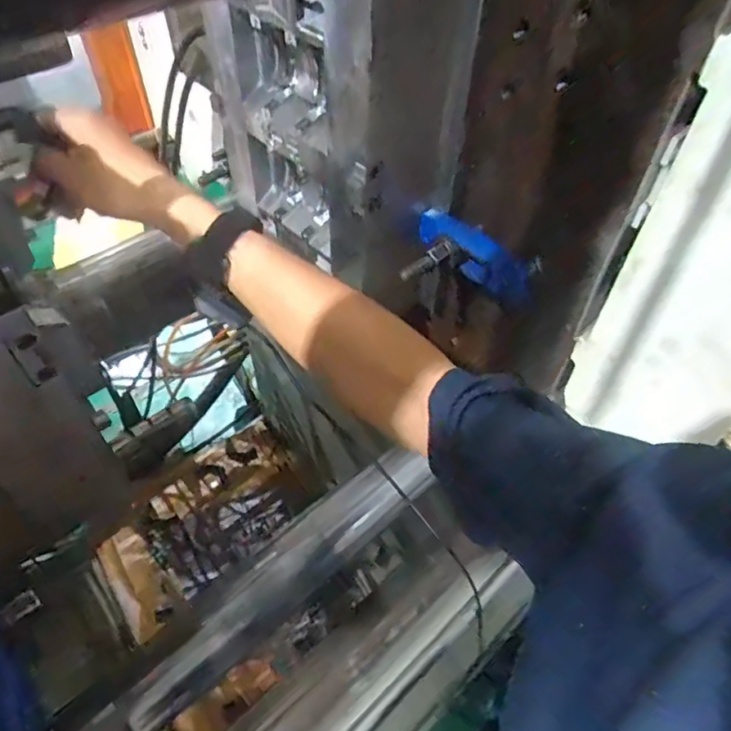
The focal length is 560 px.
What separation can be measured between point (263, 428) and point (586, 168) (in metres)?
1.256

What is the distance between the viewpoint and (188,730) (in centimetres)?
52.8

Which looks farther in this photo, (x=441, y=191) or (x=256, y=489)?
(x=256, y=489)

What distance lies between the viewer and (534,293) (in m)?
0.580

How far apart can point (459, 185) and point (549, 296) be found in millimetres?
146

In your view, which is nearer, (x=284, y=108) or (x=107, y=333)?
(x=284, y=108)

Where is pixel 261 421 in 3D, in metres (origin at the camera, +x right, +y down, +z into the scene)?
(-0.297, 0.160, 1.597)

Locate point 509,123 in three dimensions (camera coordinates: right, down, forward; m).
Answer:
(0.132, -0.222, 0.515)

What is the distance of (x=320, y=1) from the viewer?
1.429 feet

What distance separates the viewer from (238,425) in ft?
5.941

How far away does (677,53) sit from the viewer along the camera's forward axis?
1.274 feet

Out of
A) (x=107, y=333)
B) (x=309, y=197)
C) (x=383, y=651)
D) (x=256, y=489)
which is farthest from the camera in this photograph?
(x=256, y=489)

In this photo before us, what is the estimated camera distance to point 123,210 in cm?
42.3

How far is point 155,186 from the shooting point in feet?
1.352

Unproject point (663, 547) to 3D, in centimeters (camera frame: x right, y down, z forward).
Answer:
(14.2, 8.6, 26.7)

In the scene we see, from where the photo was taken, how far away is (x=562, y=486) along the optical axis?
0.320 meters

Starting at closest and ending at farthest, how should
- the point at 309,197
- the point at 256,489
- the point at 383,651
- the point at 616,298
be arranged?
the point at 616,298
the point at 383,651
the point at 309,197
the point at 256,489

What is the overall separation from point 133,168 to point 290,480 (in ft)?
3.944

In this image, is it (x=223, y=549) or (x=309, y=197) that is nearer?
(x=309, y=197)

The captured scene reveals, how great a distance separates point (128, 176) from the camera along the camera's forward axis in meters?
0.408

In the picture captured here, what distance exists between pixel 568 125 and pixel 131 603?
1.319m

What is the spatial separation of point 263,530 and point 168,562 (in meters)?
0.239

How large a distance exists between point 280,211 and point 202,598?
3.432 feet
